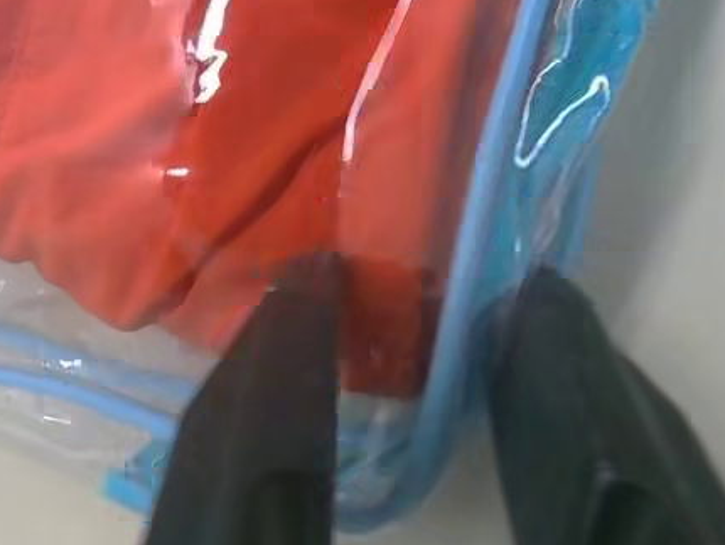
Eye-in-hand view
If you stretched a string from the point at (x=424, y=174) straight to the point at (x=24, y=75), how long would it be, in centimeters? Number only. 8.3
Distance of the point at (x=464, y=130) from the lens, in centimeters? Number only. 8.4
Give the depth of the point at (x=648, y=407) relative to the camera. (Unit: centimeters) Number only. 6.8
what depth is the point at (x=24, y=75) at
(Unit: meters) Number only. 0.121
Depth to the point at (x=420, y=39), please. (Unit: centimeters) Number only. 8.6
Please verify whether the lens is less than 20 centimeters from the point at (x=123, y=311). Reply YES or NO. YES
